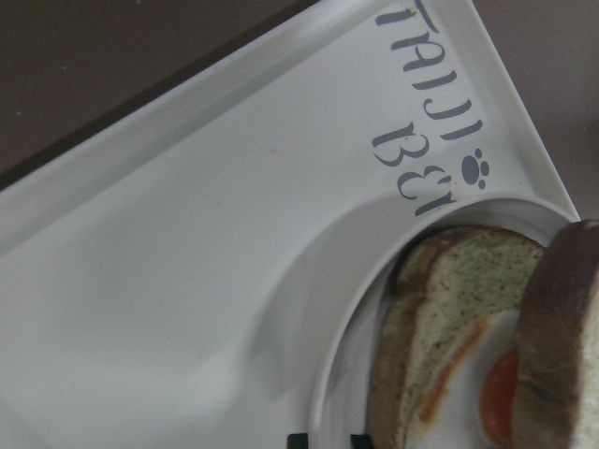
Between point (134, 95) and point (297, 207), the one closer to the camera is point (134, 95).
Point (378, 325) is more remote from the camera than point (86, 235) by 3.3cm.
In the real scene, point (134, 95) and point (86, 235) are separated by 5.3cm, point to point.
